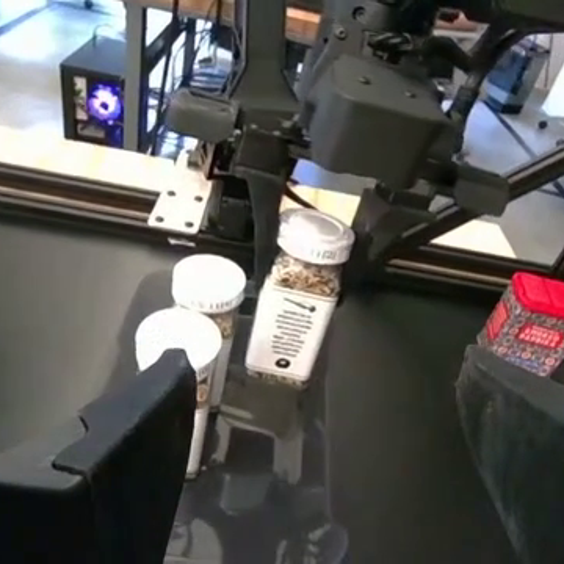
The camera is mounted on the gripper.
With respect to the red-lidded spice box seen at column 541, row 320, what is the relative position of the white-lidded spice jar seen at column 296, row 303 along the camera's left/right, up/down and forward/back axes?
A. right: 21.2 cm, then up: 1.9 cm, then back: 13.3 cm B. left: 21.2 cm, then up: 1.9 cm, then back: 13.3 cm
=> B
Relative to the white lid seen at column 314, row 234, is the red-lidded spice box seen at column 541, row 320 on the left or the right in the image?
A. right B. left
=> A
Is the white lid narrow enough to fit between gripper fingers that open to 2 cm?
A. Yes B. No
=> B
